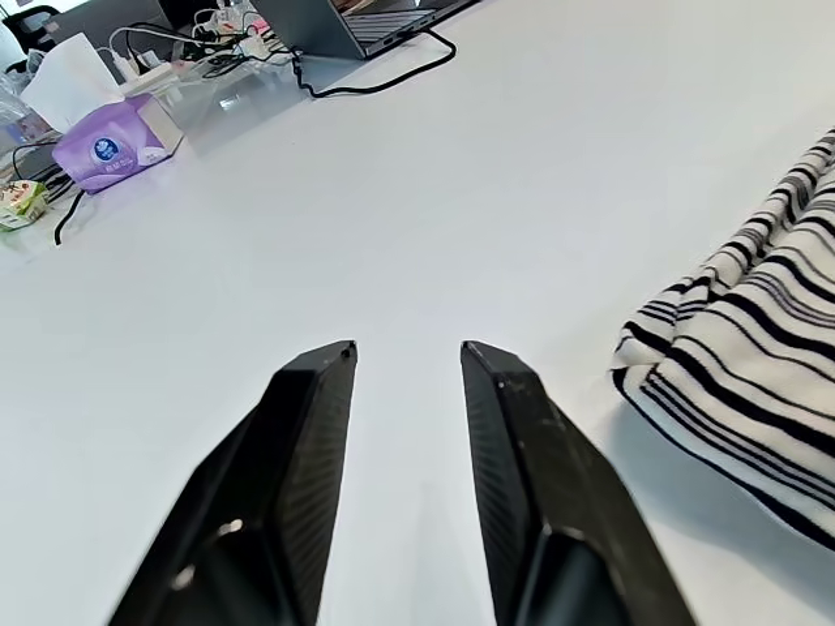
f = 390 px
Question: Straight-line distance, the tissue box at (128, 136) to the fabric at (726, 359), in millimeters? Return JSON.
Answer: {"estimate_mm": 606}

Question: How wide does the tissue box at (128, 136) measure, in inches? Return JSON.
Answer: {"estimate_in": 3.3}

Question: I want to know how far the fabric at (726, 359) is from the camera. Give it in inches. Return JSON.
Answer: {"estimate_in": 4.3}

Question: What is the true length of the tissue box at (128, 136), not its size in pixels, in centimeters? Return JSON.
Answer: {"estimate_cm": 14.1}

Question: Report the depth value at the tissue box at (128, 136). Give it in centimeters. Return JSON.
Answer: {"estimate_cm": 46.4}

